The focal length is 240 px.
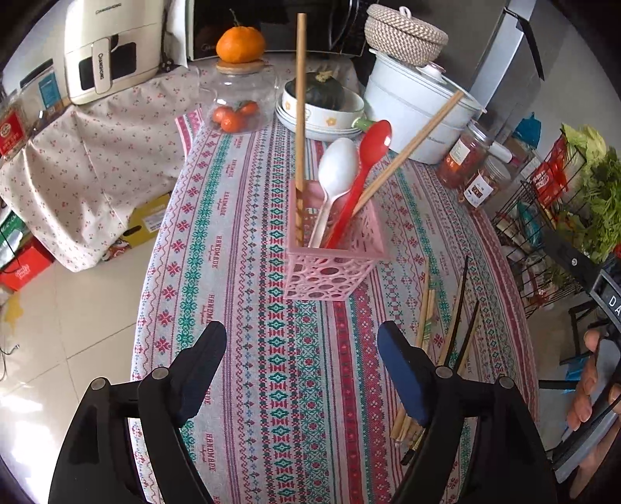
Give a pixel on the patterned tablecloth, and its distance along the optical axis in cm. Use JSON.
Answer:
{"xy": [248, 294], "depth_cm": 24.4}

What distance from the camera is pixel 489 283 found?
0.312 meters

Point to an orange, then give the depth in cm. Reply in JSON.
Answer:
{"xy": [231, 122], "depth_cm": 35.2}

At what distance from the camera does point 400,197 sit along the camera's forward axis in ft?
1.190

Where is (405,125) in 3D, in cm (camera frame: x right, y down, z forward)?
(18.6, -24.8, 35.3)

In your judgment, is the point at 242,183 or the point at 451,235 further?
the point at 451,235

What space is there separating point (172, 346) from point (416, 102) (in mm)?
492

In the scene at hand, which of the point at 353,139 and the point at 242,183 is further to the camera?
the point at 353,139

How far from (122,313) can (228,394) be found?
494 mm

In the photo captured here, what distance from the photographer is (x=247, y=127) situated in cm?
37.3

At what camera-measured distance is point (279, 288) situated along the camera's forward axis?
256 millimetres

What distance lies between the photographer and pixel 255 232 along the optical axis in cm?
28.0

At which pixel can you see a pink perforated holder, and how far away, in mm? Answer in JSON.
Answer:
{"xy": [333, 267], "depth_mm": 191}

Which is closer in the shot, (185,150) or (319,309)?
(319,309)

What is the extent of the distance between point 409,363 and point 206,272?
0.224 metres

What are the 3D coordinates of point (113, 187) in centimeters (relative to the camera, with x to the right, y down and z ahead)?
(-46.6, -18.1, 42.6)

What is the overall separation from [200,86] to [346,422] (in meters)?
0.645

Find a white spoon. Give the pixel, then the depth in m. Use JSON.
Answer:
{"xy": [335, 170], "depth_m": 0.189}

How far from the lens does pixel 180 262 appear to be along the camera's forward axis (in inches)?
9.66

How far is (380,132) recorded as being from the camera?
0.588 feet

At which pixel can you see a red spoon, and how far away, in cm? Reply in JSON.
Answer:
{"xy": [368, 154], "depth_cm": 19.1}

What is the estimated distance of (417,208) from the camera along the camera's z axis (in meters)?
0.359
